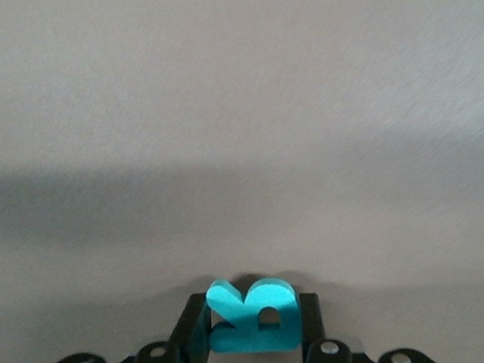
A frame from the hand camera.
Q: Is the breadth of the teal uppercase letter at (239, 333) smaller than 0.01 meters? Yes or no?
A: no
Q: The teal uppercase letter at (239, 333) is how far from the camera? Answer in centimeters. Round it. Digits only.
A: 14
